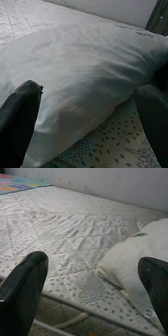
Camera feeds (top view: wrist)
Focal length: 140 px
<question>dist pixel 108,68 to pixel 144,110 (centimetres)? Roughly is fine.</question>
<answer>approx 17 cm</answer>
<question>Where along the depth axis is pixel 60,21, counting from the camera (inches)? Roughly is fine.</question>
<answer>Depth: 38 in.</answer>
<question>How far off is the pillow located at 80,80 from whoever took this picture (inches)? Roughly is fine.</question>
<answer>The pillow located at 80,80 sits about 8 in away.</answer>
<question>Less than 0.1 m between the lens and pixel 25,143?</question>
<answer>yes</answer>
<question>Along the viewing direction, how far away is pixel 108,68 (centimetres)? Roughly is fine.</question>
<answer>Around 26 cm.</answer>
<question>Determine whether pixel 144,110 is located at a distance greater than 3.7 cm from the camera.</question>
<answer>yes</answer>
